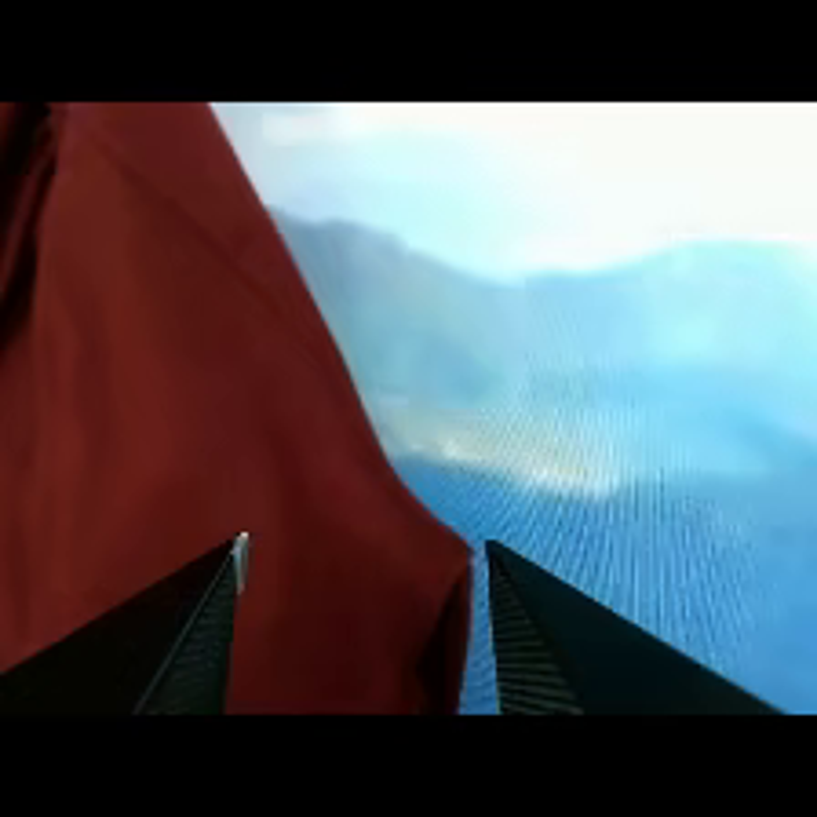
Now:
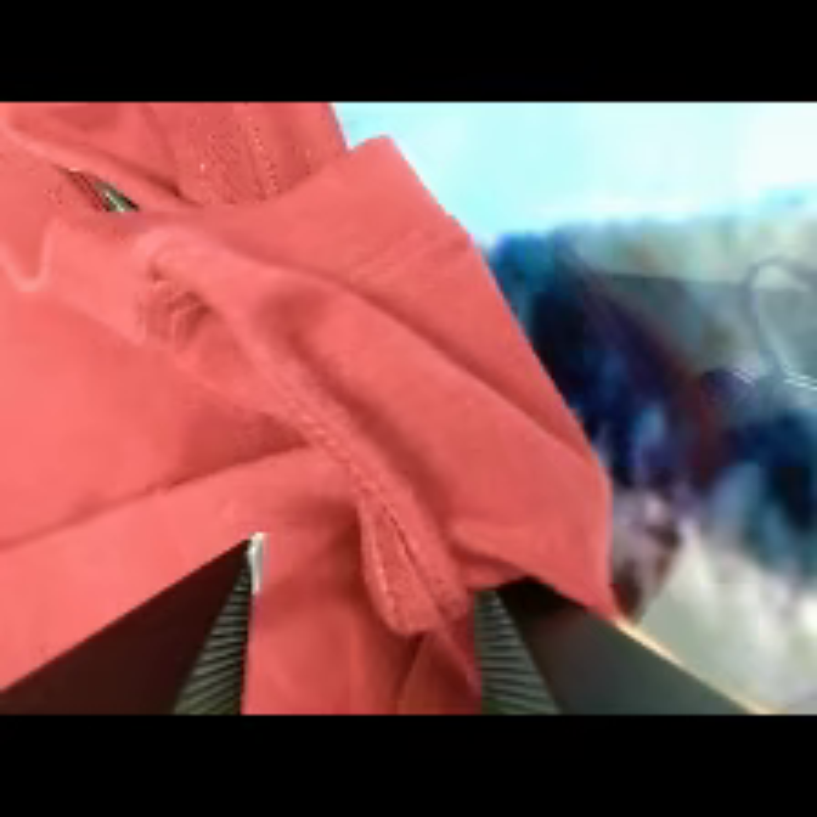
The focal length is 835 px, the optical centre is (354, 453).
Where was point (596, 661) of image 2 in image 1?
on the gripper
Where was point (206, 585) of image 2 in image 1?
on the gripper
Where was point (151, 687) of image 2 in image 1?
on the gripper
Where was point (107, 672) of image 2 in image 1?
on the gripper
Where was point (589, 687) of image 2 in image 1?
on the gripper
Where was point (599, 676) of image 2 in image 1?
on the gripper
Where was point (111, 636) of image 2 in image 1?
on the gripper
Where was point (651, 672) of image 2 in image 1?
on the gripper
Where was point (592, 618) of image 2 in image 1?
on the gripper
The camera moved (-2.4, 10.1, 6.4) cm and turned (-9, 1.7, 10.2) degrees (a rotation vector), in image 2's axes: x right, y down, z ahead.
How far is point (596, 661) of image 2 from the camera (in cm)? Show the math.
Match in image 1: it moves with the camera, so can't triangulate
Depth ≈ 10.6 cm
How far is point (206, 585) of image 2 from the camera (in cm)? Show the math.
Match in image 1: it moves with the camera, so can't triangulate
Depth ≈ 14.8 cm
